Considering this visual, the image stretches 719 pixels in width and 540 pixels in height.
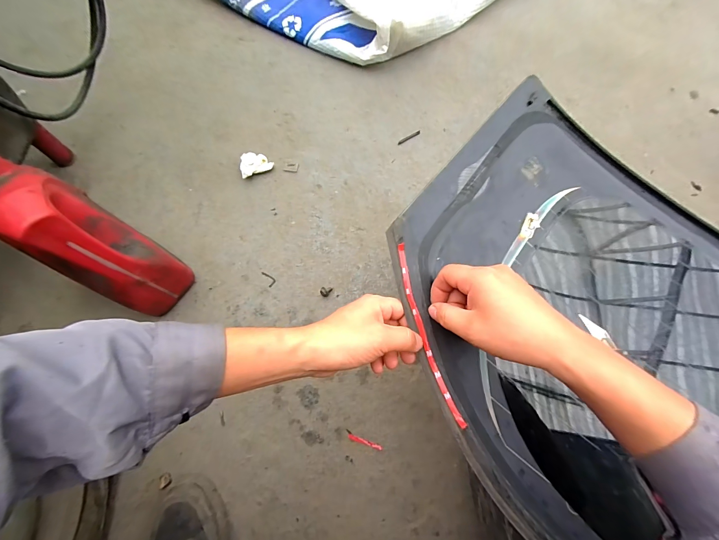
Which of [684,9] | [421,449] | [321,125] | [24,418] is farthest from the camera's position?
[684,9]

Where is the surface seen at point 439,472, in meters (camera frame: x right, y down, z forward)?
(0.132, 0.331, 0.497)

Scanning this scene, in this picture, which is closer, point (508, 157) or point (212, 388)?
point (212, 388)

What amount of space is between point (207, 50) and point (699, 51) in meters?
1.31

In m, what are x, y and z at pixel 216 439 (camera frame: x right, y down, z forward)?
(-0.240, 0.285, 0.511)

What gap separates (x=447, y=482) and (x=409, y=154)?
641 mm

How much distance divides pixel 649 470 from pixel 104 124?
3.478ft

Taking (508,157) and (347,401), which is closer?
(508,157)

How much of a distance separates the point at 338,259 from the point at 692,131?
34.92 inches

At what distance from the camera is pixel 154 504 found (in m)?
0.47

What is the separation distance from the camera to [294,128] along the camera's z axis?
70.4 cm

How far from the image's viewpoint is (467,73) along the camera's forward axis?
778 millimetres

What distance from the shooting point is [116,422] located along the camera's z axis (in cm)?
18.4

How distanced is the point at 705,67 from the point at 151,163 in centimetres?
138.5

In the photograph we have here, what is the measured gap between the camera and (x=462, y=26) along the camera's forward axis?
833 mm

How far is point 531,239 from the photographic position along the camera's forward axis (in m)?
0.36

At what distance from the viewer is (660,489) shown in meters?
0.21

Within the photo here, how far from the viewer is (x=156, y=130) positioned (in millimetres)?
700

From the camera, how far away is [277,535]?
1.530 feet

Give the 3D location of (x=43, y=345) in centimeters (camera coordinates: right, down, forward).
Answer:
(-18.8, 4.5, 18.1)

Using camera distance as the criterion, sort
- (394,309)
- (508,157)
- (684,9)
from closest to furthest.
(394,309), (508,157), (684,9)

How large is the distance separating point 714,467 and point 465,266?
193 mm
